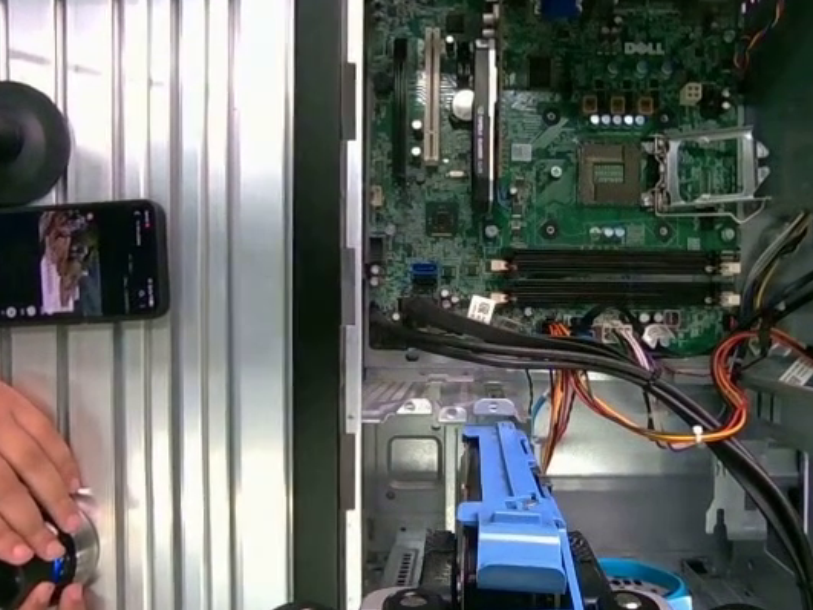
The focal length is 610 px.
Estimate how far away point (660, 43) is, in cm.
39.8
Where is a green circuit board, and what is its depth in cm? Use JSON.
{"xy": [588, 86], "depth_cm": 39.8}
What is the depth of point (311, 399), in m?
0.242
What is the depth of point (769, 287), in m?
0.404
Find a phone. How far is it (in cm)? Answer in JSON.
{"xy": [81, 262], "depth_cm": 40.1}
